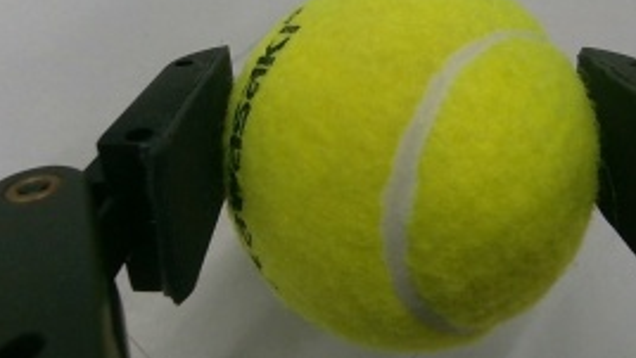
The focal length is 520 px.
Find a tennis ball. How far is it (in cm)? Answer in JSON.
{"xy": [409, 141], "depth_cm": 6.0}
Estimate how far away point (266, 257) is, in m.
0.07
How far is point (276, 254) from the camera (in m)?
0.07
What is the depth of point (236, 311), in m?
0.12
